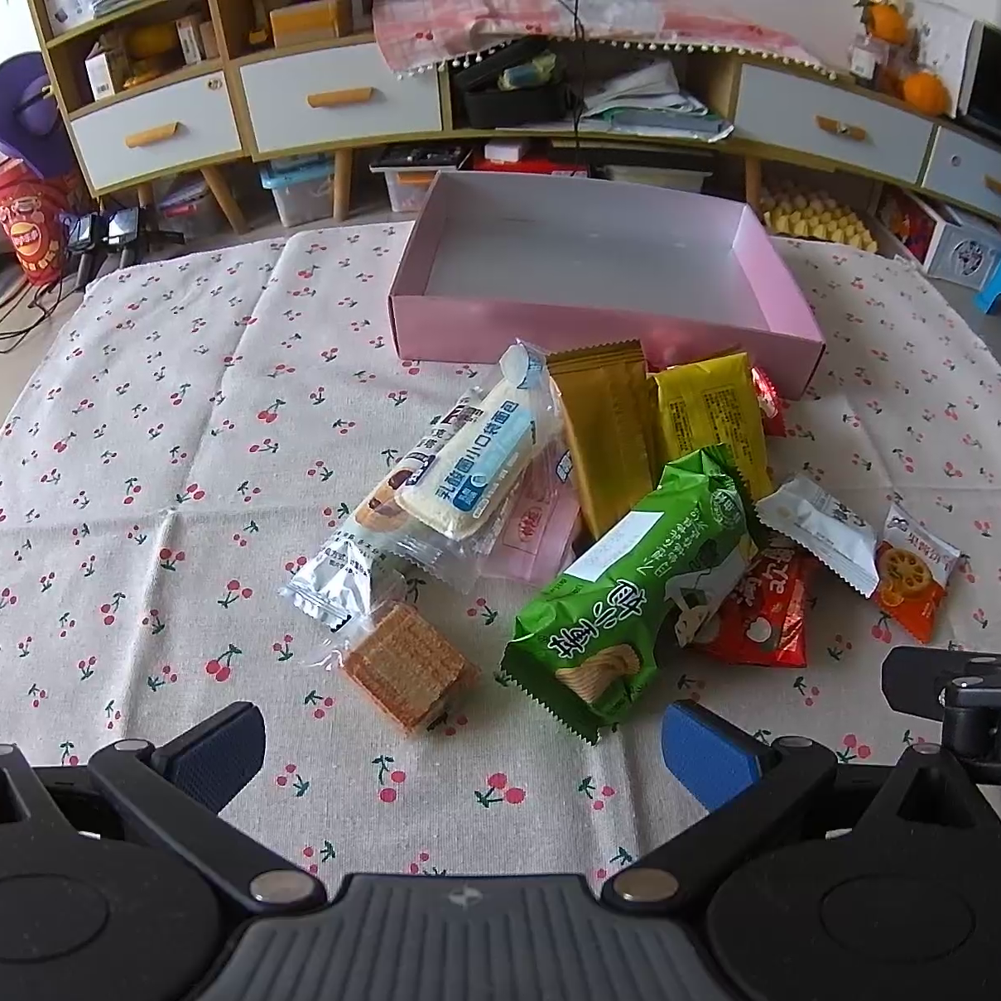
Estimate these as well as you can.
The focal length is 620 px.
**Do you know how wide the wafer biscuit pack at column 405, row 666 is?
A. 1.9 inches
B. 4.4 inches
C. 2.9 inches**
A.

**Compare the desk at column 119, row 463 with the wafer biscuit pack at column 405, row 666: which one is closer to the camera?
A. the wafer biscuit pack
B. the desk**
A.

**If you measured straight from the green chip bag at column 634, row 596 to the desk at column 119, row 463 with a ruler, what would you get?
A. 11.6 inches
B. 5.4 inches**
A.

